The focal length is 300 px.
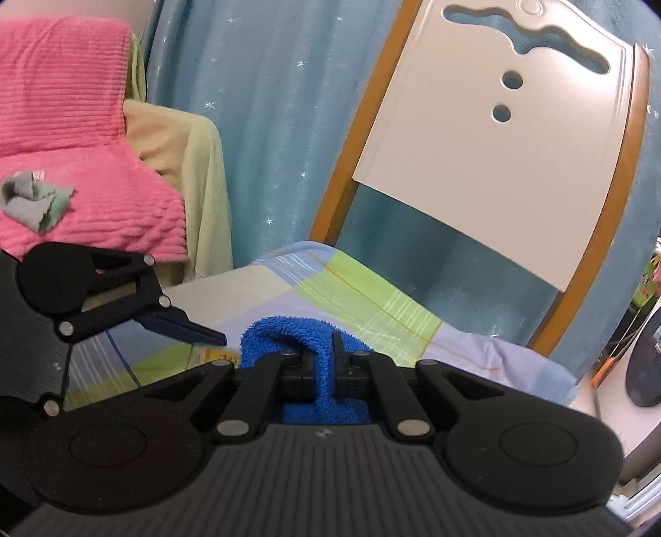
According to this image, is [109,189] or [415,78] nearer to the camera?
[415,78]

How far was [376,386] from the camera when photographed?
2.94 inches

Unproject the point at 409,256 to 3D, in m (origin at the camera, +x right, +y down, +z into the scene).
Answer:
(0.151, -0.016, 0.522)

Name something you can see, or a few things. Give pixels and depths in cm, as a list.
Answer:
- blue curtain (269,123): 61.7 cm
- pink blanket (74,157): 56.1 cm
- blue cloth (305,343): 10.9 cm

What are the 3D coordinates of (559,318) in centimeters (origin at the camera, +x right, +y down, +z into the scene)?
(26.9, 6.0, 27.0)

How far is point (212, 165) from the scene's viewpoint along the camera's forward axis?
0.53 metres

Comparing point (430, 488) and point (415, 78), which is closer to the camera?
point (430, 488)

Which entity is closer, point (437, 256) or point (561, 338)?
point (561, 338)

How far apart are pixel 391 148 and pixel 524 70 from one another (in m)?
0.21

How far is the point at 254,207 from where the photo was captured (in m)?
0.71

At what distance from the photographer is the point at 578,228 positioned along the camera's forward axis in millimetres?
251

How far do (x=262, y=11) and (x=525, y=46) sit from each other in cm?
59.1

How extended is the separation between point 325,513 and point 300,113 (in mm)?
646

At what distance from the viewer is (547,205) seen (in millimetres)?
271

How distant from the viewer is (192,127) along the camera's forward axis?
511 mm

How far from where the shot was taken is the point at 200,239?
21.61 inches

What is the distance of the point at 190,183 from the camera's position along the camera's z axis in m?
0.52

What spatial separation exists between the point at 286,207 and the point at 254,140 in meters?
0.17
